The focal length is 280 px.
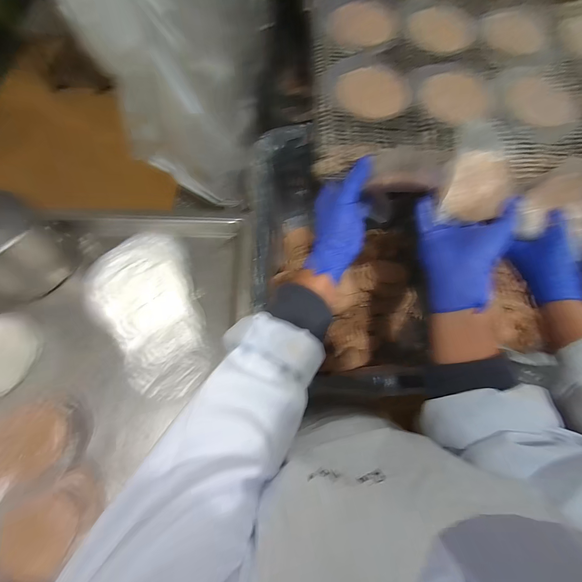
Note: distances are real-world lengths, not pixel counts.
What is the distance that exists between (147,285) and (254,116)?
1.747ft

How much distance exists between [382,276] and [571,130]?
330 millimetres

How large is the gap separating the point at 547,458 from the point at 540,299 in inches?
8.44

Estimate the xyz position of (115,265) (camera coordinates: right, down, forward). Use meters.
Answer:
(-0.292, -0.043, 0.462)

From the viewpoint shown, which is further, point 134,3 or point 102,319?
point 134,3

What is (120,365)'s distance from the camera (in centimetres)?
41.9

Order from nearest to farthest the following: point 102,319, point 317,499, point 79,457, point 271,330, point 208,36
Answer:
point 317,499 → point 271,330 → point 79,457 → point 102,319 → point 208,36

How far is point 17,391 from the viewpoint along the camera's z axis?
395mm

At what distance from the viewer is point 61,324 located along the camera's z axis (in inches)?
17.47

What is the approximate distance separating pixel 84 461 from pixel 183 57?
0.729 metres

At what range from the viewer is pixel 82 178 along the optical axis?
1806mm

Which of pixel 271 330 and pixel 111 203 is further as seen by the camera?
pixel 111 203

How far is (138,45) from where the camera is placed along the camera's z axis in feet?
1.827

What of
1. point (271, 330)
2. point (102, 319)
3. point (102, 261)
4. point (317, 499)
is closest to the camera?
point (317, 499)

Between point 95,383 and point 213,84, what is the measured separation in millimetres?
635

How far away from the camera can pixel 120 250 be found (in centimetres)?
48.9

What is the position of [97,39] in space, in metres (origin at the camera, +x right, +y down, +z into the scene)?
(-0.387, -0.505, 0.557)

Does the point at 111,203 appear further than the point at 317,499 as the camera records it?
Yes

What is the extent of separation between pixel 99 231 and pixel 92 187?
5.616 ft

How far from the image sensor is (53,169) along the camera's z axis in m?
1.717

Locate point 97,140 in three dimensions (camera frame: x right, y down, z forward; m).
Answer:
(-1.280, -0.995, 1.835)

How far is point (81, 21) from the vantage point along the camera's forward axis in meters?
0.531

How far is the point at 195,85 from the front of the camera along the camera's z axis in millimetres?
604
